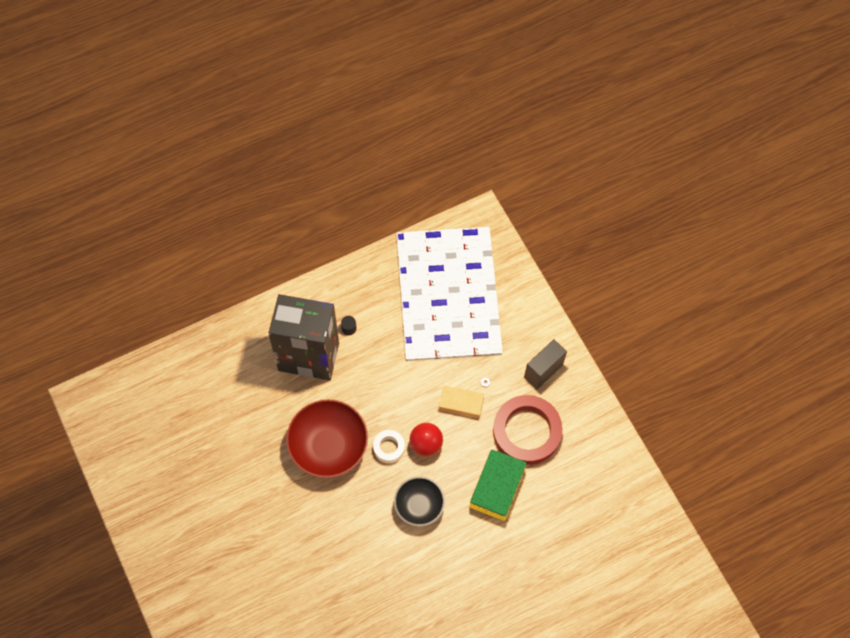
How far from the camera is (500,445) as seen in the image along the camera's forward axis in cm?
212.4

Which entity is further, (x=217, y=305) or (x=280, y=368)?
(x=217, y=305)

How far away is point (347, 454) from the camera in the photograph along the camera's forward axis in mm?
2136

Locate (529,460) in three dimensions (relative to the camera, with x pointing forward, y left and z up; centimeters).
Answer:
(211.5, -17.1, -23.2)

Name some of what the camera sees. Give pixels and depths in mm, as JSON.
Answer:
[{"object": "ball", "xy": [426, 439], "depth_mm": 2094}]

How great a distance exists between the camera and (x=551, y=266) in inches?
126.13

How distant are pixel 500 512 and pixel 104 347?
139.0 cm

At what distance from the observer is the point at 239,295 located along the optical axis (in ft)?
10.381

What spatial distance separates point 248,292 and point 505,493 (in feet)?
4.169

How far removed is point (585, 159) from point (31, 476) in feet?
5.160

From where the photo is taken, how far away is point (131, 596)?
2.873 metres

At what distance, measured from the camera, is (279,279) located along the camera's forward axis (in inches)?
125.27

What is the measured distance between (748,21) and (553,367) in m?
1.743

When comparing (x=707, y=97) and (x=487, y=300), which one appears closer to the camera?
(x=487, y=300)

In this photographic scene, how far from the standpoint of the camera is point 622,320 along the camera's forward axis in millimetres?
3148

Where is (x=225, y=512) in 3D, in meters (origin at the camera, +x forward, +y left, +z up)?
(2.100, 0.325, -0.315)

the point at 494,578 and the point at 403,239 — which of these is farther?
the point at 403,239

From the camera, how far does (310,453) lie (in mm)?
2136
